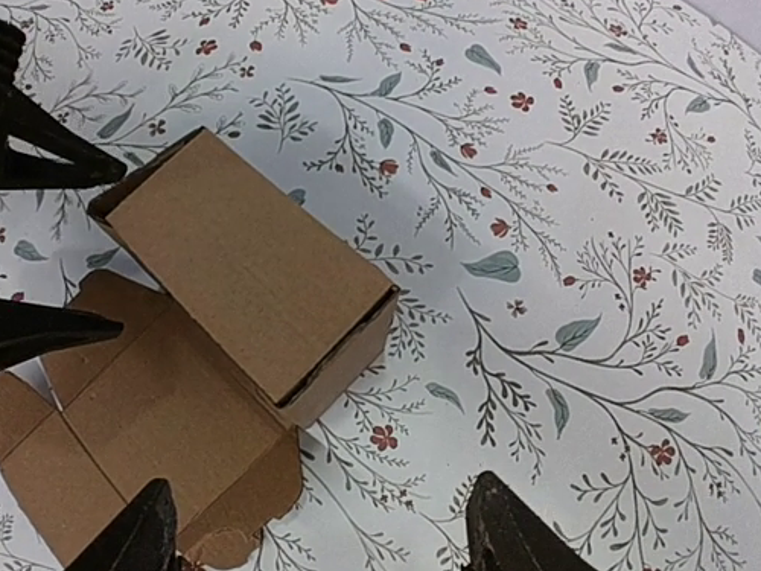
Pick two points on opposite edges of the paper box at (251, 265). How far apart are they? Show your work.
Actual span ~ 5.8 cm
Opposite edges: (194, 319), (308, 214)
Apparent span = sqrt((308 - 194)**2 + (319 - 214)**2) = 155 px
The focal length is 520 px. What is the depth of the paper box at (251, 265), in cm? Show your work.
Distance = focal length * actual span / apparent span = 520 * 5.8 / 155 = 19.5 cm
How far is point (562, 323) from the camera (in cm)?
26.8
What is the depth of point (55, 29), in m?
0.411
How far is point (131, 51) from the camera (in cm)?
38.4
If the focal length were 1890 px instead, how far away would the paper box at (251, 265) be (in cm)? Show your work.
Distance = focal length * actual span / apparent span = 1890 * 5.8 / 155 = 70.7 cm
